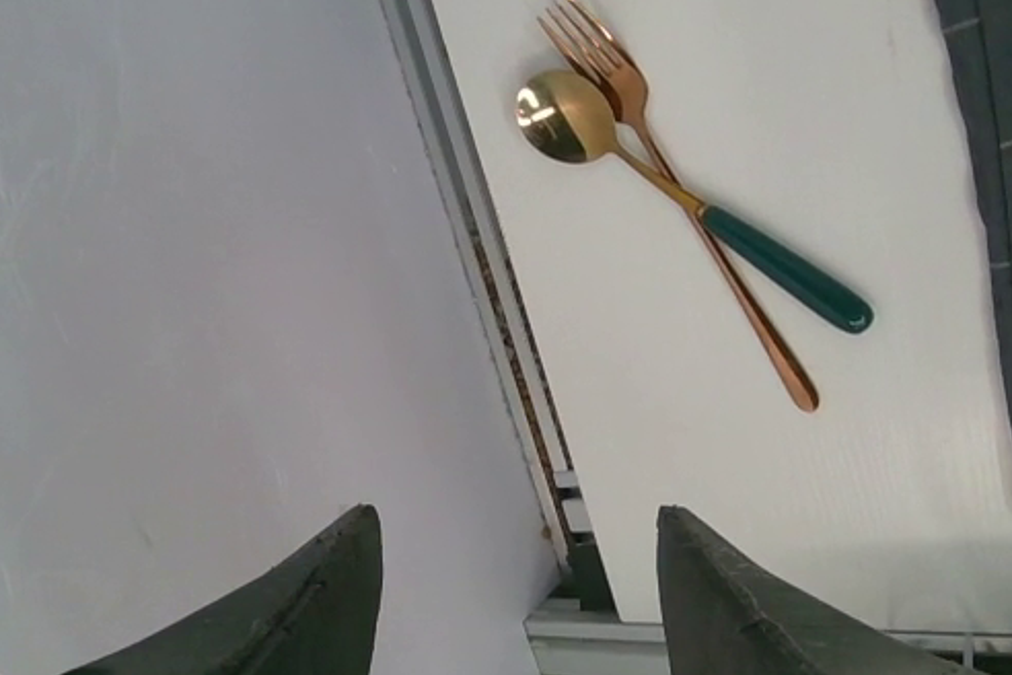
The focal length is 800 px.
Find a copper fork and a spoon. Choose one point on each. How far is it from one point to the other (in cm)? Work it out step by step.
Copper fork: at (570, 25), depth ≈ 36.3 cm
Spoon: at (566, 118), depth ≈ 35.9 cm
Offset across the image ≈ 4.4 cm
Depth offset = 36.3 - 35.9 = 0.4 cm
Distance = √(offset across the image² + depth offset²) = √(4.4² + 0.4²) = 4.4 cm
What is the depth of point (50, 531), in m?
0.297
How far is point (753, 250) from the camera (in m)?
0.349
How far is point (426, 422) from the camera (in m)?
0.465
